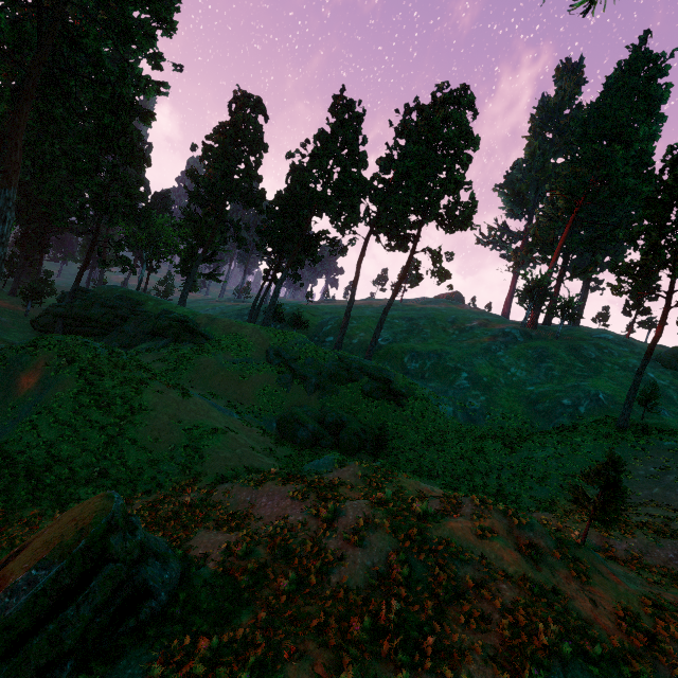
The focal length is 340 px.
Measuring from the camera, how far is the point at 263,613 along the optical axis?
26.6 ft

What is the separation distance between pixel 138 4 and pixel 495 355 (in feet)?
190

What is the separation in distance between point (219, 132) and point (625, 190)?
204ft

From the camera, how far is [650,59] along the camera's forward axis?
53.5 m

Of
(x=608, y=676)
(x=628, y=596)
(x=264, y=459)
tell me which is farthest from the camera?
(x=264, y=459)

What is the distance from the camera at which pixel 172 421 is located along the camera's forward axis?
21406 mm

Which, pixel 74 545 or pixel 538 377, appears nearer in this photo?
pixel 74 545

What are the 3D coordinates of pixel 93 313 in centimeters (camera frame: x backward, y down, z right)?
(-3894, -298, -2817)

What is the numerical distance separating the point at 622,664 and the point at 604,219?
3127 inches

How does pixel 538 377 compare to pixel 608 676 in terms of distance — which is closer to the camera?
pixel 608 676

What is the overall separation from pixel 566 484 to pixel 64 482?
2973 centimetres

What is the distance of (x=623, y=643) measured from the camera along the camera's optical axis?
8.70 m

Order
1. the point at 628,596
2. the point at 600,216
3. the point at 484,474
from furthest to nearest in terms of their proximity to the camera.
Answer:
the point at 600,216 > the point at 484,474 > the point at 628,596

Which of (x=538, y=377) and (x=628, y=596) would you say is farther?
(x=538, y=377)

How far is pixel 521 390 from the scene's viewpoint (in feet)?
130

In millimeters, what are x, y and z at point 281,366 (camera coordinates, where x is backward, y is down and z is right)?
(-34281, 2732, -5839)

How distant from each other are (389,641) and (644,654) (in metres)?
6.61

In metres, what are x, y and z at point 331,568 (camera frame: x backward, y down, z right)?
(-9.98, 6.76, -0.23)

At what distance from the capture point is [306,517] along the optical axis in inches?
486

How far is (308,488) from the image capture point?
584 inches

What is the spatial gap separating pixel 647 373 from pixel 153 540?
178ft

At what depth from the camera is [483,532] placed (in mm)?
11523

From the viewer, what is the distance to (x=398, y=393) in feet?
108
